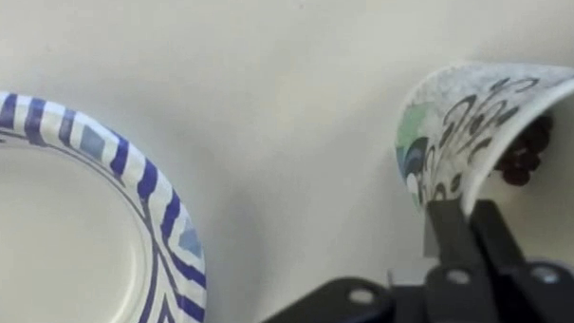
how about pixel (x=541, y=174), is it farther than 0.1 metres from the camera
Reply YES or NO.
YES

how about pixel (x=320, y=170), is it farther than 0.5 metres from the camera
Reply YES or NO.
NO

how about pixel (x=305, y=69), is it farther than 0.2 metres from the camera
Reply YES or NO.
YES

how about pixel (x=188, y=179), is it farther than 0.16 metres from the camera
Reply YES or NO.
YES

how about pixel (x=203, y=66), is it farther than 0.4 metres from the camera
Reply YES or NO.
NO

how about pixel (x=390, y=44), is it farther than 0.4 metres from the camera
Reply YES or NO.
NO

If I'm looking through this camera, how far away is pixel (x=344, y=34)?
0.282 metres

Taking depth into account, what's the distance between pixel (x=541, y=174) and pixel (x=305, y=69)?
0.102 metres

